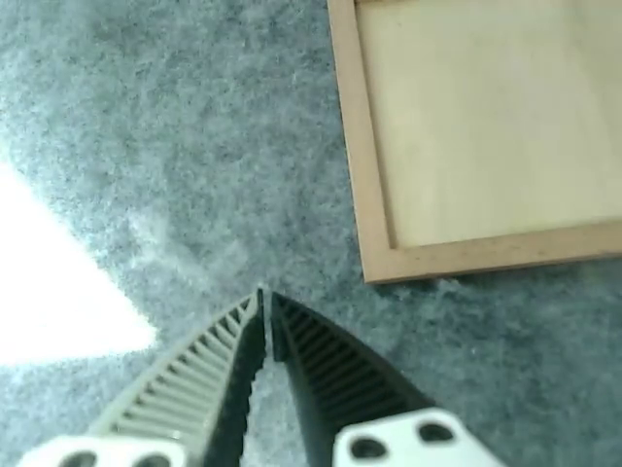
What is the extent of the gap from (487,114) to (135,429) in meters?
0.144

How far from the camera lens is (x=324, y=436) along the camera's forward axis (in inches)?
3.02

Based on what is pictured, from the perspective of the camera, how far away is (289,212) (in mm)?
159

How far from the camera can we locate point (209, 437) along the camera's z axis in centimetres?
7.6

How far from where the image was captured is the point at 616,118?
14.8cm

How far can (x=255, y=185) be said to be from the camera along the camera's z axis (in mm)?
164

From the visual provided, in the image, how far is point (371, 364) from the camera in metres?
0.093

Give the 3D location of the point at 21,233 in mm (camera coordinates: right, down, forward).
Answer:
(-113, 0, 173)

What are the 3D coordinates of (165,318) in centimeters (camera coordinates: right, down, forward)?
(-5.1, 3.0, 15.6)

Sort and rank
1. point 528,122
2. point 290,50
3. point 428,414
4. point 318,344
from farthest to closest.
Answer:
point 290,50 → point 528,122 → point 318,344 → point 428,414

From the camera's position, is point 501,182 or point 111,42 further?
point 111,42

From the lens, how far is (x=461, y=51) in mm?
163

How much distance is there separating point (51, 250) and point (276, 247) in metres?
0.088

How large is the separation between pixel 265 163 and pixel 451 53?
8.0cm

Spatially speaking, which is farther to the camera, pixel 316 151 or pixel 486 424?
pixel 316 151

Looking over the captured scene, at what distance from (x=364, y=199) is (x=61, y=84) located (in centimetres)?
14.2

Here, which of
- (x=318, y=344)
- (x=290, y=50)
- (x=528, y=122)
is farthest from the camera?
(x=290, y=50)

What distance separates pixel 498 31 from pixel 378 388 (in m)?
0.142

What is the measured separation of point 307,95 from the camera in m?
0.170

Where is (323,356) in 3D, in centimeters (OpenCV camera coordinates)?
(0.3, 2.7, 9.8)

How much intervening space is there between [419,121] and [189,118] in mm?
89

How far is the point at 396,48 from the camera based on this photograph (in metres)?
0.167
